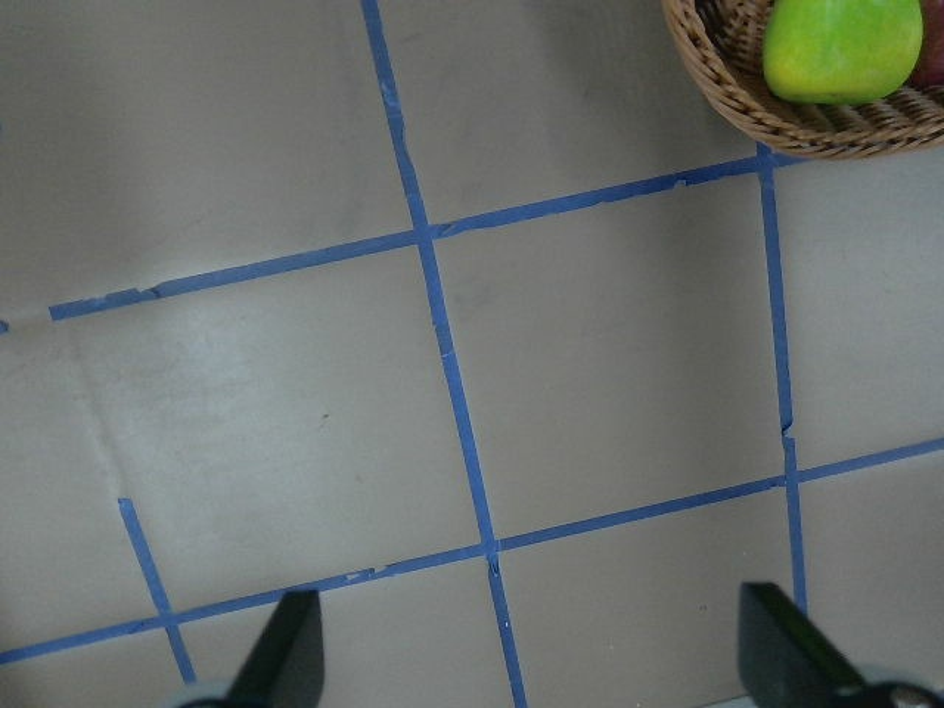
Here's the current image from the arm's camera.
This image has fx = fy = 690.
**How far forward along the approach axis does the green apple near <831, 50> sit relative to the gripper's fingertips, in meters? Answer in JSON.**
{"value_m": 0.23}

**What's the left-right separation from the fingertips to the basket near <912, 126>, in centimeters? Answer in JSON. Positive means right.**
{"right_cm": 24}

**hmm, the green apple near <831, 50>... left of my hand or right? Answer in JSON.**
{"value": "right"}

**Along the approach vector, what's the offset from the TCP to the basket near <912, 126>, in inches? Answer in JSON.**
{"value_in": 10}

